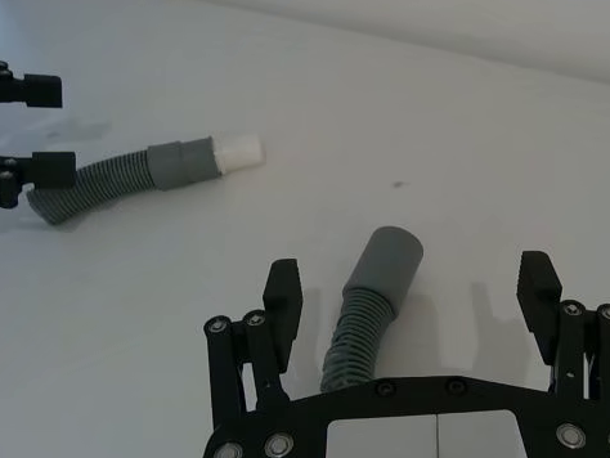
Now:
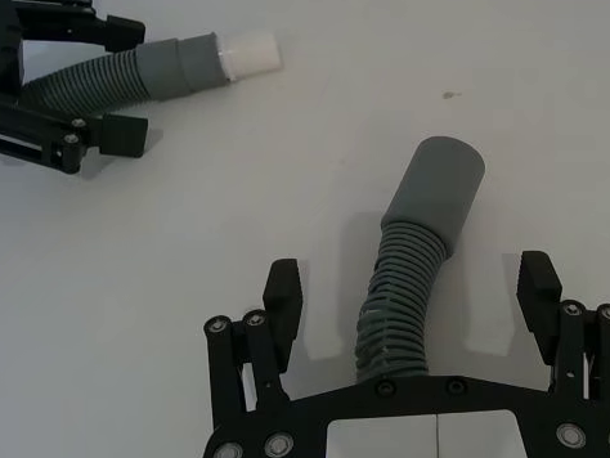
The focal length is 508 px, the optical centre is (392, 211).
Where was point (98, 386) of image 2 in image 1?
[107, 423]
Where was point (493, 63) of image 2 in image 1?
[434, 161]
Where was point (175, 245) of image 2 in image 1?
[173, 308]
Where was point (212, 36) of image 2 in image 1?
[209, 139]
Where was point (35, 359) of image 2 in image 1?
[54, 402]
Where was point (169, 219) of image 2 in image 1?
[168, 287]
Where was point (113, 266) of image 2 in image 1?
[122, 326]
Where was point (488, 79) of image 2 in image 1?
[429, 173]
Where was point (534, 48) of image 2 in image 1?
[467, 148]
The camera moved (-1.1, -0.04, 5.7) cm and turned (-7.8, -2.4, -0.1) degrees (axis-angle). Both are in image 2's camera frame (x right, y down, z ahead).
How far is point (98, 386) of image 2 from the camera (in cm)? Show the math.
In image 1: (107, 423)
Lens distortion: small
Without the rotation = (107, 423) rotated by (7.8, 2.4, 0.1) degrees = (146, 342)
Shift in x = 146 - 98 = 48 px
Pixels from centre = 146 - 392 = -246 px
Depth = (focal length × move right - pixels from centre × move ahead) / shift = (508 × (-1.1) - (-246) × 5.7) / 48 = (-558.8 - (-1402.2)) / 48 = 843.4 / 48 = 17.6 cm
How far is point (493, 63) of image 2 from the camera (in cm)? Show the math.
In image 1: (434, 161)
Lens distortion: small
Without the rotation = (434, 161) rotated by (7.8, 2.4, 0.1) degrees = (457, 89)
Shift in x = 457 - 493 = -36 px
Pixels from centre = 457 - 392 = 65 px
Depth = (focal length × move right - pixels from centre × move ahead) / shift = (508 × (-1.1) - 65 × 5.7) / (-36) = (-558.8 - 370.5) / (-36) = -929.3 / (-36) = 25.8 cm
